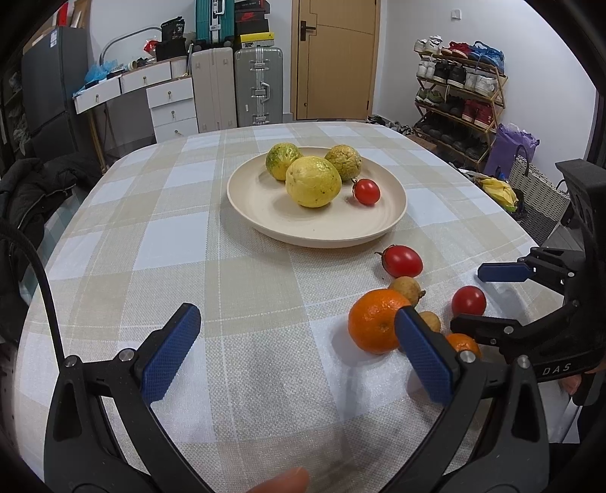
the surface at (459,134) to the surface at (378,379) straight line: 211.0 cm.
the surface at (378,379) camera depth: 14.2 cm.
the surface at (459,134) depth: 146.7 cm.
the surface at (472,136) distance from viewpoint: 136.6 cm.
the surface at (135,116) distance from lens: 169.2 cm.
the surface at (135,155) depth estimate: 47.3 cm.
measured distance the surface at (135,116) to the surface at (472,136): 311.5 cm.
